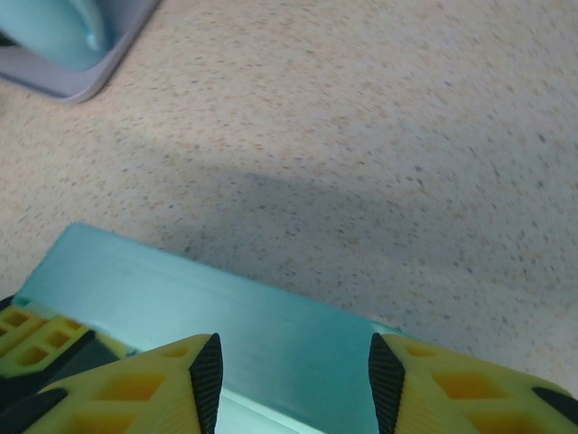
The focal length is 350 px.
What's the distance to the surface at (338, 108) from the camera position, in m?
approx. 0.265 metres
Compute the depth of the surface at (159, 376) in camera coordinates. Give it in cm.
approx. 6.9 centimetres
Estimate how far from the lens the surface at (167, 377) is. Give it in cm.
approx. 6.8 centimetres
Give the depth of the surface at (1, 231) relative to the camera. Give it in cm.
approx. 30.6 centimetres
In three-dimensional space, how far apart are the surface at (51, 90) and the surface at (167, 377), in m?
approx. 0.381 metres
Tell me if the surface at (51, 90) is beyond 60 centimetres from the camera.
no
